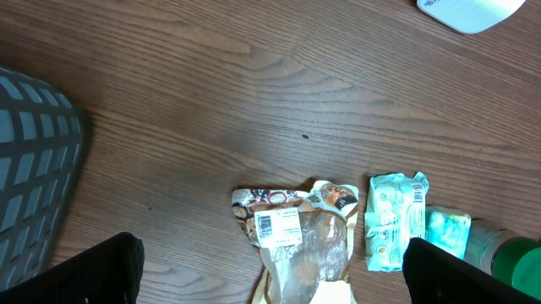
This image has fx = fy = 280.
Is the green-lidded jar inside 25 centimetres of the manipulator's finger tips? True or false? -> False.
